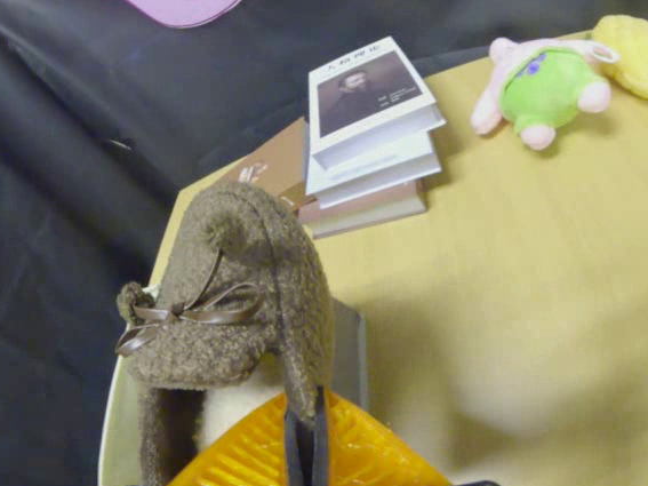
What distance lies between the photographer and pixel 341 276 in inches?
17.93

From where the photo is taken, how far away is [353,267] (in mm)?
454

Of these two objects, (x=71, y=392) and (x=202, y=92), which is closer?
(x=71, y=392)

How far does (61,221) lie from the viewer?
0.72 metres

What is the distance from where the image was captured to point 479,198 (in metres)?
0.41

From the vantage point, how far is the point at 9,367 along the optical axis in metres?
0.50

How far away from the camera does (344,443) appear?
10.5 cm

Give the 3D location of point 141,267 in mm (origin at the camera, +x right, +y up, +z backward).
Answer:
(-470, -69, -883)

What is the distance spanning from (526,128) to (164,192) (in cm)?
92.5

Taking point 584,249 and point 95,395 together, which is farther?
point 95,395

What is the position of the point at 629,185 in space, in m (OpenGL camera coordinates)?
(0.344, 0.076, -0.313)

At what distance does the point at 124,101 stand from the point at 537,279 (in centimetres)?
95.7

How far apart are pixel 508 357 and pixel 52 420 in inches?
31.93

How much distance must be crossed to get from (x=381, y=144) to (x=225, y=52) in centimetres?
52.2

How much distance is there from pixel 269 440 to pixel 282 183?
426 millimetres

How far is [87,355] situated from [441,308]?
738 millimetres

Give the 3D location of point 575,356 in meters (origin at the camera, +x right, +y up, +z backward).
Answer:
(0.231, -0.116, -0.272)

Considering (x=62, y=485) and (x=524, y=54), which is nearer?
(x=524, y=54)

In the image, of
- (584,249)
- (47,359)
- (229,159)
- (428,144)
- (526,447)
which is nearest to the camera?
(526,447)

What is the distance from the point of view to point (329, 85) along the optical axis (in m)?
0.54

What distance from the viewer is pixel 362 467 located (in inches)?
3.55

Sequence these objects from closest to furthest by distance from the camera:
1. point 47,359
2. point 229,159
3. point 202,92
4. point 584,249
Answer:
point 584,249 → point 47,359 → point 202,92 → point 229,159

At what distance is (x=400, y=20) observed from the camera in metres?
0.62
